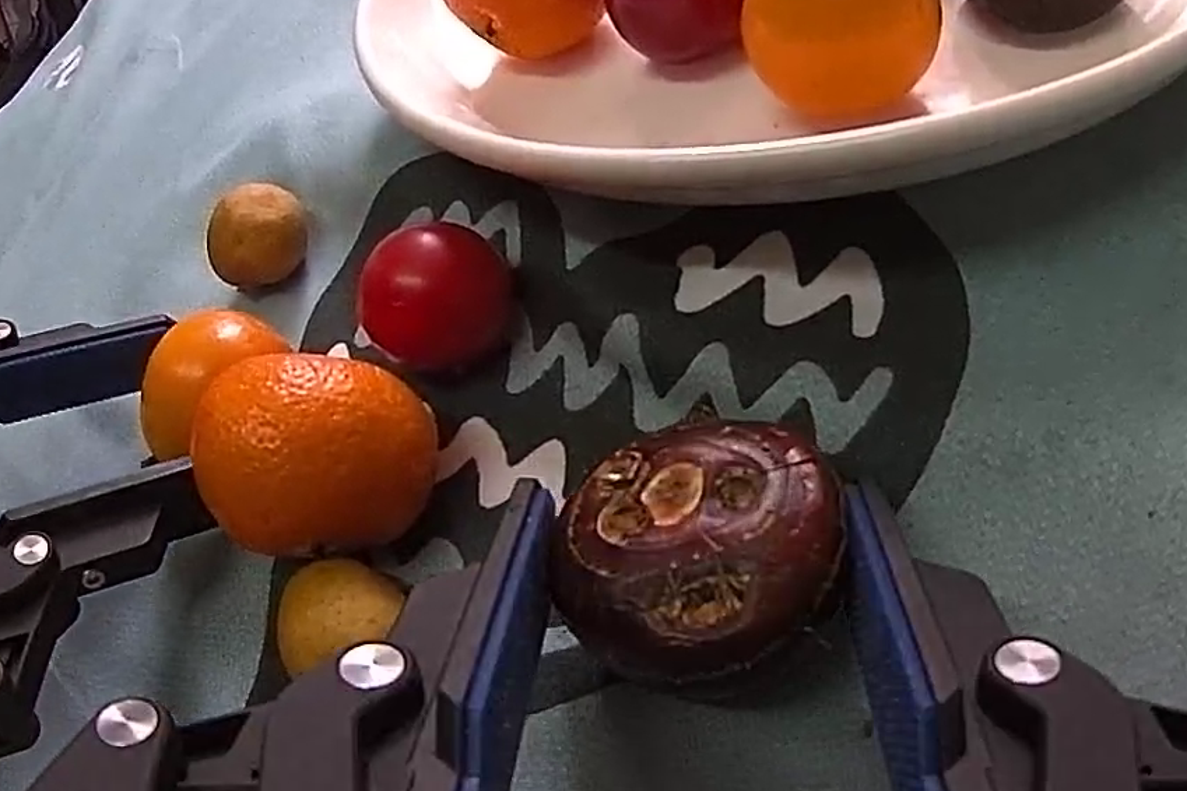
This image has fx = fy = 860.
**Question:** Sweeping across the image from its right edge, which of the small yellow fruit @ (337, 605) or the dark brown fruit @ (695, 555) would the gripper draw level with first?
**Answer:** The dark brown fruit

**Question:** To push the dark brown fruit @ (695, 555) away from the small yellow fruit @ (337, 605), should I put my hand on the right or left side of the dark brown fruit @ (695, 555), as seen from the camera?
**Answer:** Left

